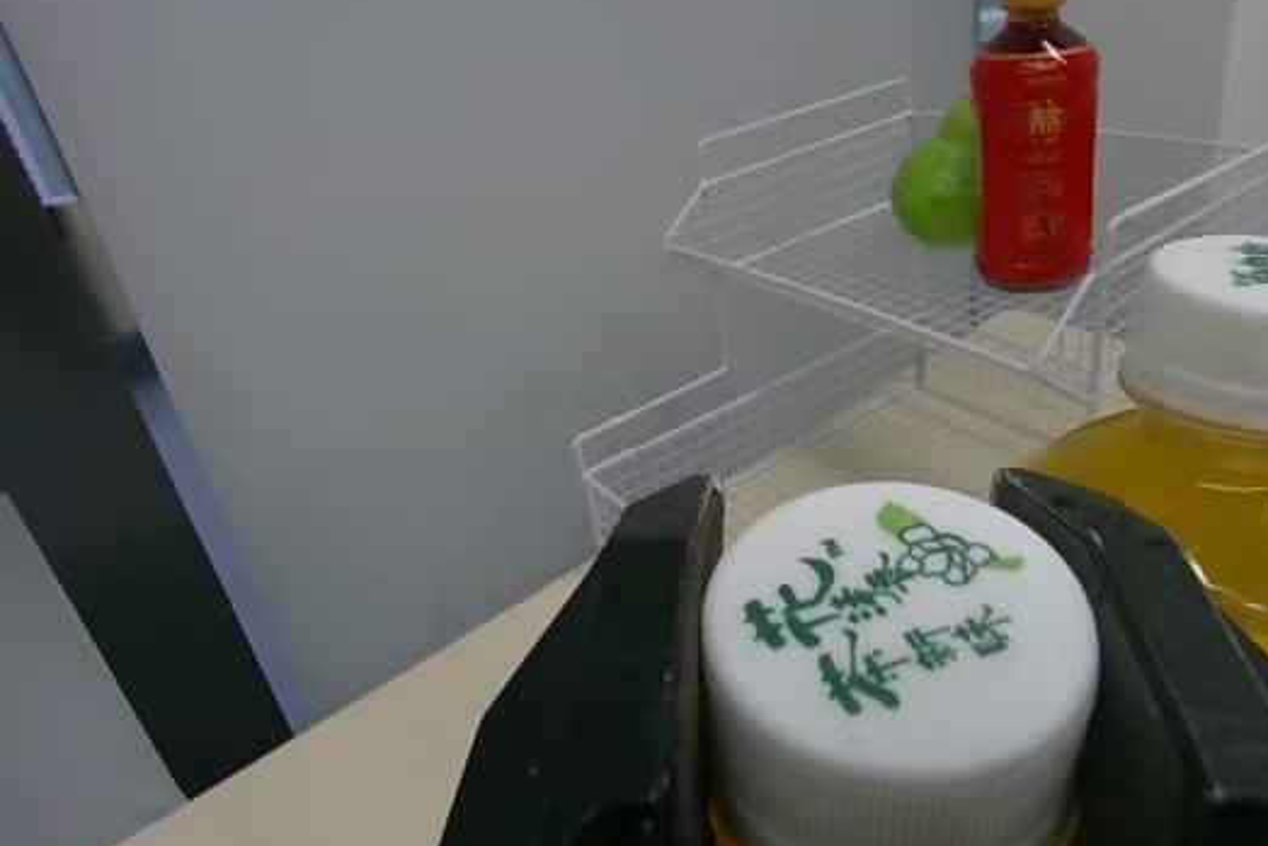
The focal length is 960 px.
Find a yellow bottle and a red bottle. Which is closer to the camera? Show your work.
Yellow bottle: pixel (1259, 556), depth ≈ 11.0 cm
Red bottle: pixel (1038, 134), depth ≈ 37.6 cm
Compare the depths: 11.0 < 37.6
Answer: yellow bottle
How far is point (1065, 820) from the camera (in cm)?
7.2
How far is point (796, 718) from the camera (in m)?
0.07
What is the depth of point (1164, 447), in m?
0.12
